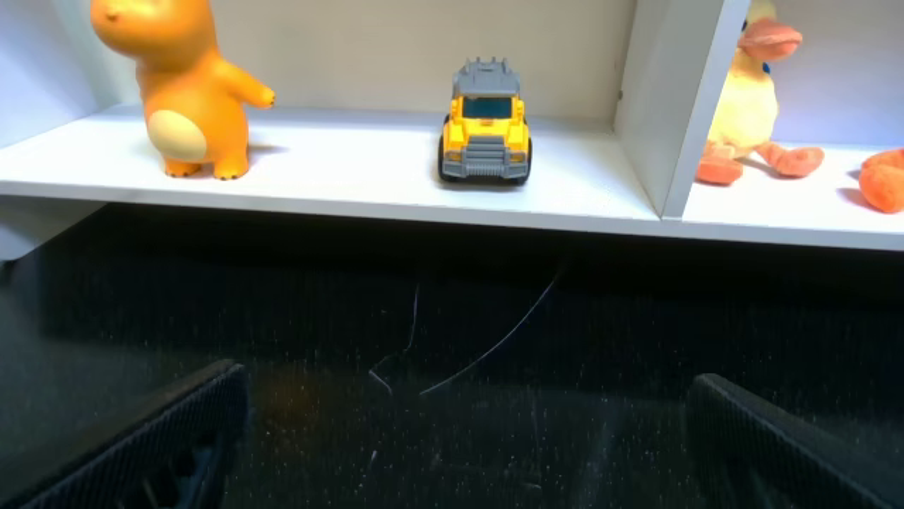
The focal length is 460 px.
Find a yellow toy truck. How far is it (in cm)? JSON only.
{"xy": [485, 140], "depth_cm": 29.0}
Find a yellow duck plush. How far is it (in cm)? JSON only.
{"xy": [739, 136], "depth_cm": 32.8}
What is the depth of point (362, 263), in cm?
40.4
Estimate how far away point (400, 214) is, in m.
0.305
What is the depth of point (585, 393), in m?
0.285
